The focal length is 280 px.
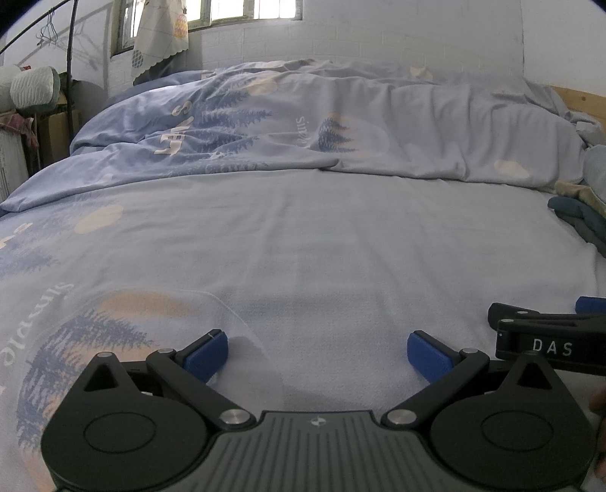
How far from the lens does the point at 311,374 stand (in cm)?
13.1

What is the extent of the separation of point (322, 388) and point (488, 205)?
1.238 feet

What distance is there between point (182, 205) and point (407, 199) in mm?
283

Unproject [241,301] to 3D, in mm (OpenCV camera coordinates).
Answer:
(-48, 22, 173)

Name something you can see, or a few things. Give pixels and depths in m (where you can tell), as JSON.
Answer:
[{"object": "rumpled duvet", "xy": [322, 125], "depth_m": 0.570}, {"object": "window", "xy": [246, 7]}, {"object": "white brick wall", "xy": [378, 34], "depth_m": 0.848}, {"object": "bed sheet", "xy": [322, 242], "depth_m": 0.240}, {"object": "short curtain", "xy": [159, 34]}]

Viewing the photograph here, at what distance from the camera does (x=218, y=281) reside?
190 mm

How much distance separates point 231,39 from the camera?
85.5 centimetres

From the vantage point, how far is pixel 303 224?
0.876ft

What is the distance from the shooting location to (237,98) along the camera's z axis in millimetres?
609

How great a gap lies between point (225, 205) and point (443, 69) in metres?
1.08

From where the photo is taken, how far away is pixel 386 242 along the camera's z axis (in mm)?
246

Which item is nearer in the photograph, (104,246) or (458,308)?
(458,308)

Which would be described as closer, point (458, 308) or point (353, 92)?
point (458, 308)

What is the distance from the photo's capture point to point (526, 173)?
20.35 inches

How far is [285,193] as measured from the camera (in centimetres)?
33.7

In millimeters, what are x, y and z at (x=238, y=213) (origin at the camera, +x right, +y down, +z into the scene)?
(-84, -57, 287)

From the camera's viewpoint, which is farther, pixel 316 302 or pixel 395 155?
pixel 395 155

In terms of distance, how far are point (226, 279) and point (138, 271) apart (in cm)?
8.2
